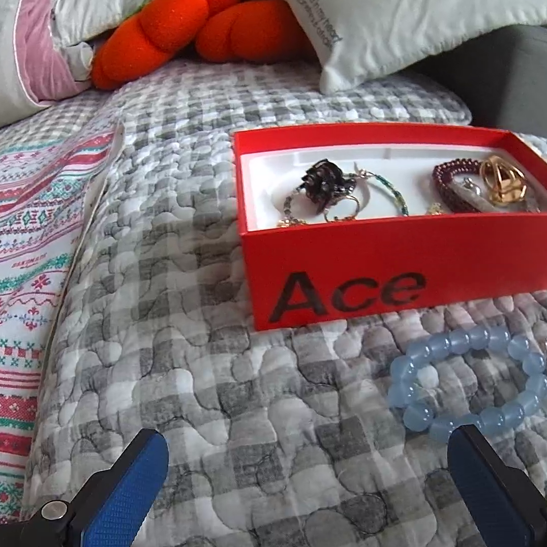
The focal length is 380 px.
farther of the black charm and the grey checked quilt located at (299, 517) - The black charm
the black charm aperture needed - 20 mm
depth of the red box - 150 mm
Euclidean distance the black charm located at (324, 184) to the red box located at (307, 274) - 49 mm
